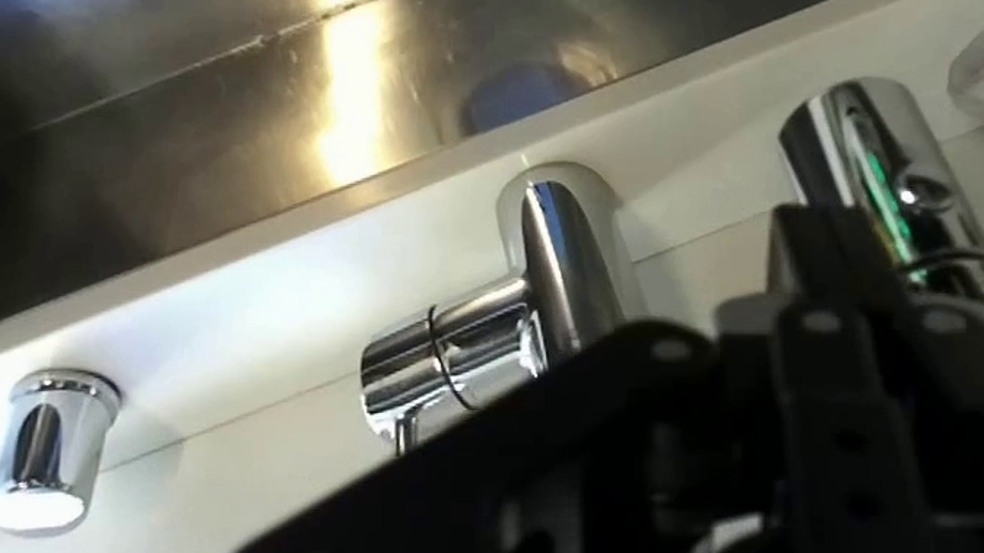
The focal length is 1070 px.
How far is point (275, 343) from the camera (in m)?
0.513
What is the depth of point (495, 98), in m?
0.572
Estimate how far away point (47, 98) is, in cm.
58.8
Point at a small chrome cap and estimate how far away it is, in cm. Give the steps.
Location: (54, 450)
Edges: (29, 535), (73, 369)
Size in pixels = √((73 − 29)² + (535 − 369)²) = 172 px
True size ≈ 7.2 cm
Distance = focal length × true size / size in pixels = 1070 × 7.2 / 172 = 44.8 cm
